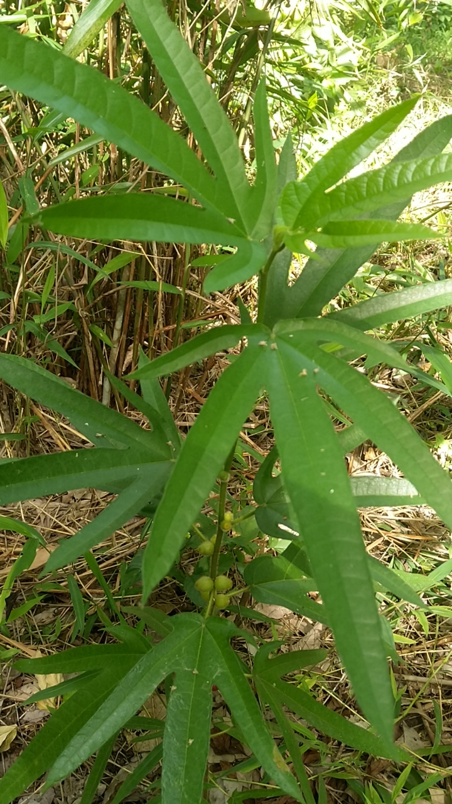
Query: Is the green leaflet at (329,528) nearer the camera than the plant stem at (221,514), or is it the reverse?
Result: The green leaflet.
Query: Any idea how far the green leaflet at (329,528) is from the plant stem at (221,514)?
Result: Around 134 millimetres.
Query: Length of the green leaflet at (329,528) (longest side)?
Result: Around 165 millimetres.
